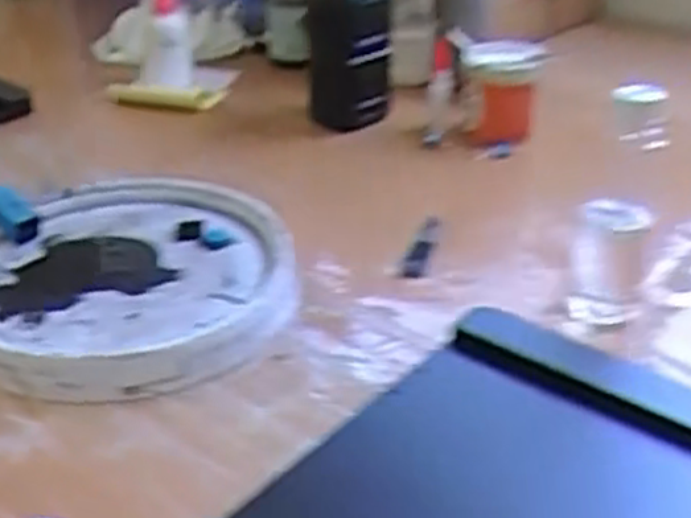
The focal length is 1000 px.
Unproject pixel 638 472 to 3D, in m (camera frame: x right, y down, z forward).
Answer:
(0.196, 0.143, 0.688)

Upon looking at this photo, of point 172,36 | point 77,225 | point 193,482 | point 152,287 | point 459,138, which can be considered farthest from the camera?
point 172,36

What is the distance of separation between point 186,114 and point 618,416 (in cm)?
68.8

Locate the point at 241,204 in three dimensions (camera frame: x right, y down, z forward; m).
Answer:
(-0.097, -0.051, 0.927)

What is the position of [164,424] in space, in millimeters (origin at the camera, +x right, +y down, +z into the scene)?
(-132, 121, 724)

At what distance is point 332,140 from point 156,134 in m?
0.248

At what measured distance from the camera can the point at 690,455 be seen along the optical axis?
0.680 m

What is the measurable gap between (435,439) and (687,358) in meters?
0.227

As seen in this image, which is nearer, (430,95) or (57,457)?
(57,457)

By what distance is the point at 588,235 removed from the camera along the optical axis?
856 mm

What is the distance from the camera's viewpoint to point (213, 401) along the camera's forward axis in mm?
734

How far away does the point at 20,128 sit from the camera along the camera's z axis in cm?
122.8

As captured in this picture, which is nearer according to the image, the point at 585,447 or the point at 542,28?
the point at 585,447

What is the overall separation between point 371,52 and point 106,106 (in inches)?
17.35

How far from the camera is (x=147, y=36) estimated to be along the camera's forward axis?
4.380 ft

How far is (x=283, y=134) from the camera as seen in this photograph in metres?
1.177

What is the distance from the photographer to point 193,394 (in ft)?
2.422

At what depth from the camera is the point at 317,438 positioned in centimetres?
69.6

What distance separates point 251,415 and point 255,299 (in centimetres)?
12.4

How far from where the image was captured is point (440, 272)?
36.12 inches

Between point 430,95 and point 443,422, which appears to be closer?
point 443,422

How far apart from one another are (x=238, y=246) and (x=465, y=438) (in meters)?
0.291

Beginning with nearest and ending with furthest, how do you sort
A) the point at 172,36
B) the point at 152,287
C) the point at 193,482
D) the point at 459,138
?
1. the point at 193,482
2. the point at 152,287
3. the point at 459,138
4. the point at 172,36
